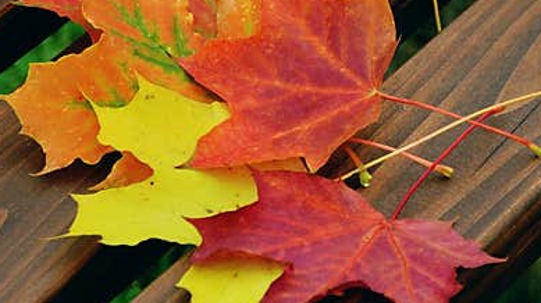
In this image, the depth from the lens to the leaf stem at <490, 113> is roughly eighty-nine centimetres.
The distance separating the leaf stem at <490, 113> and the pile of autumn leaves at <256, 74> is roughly eleven centimetres.
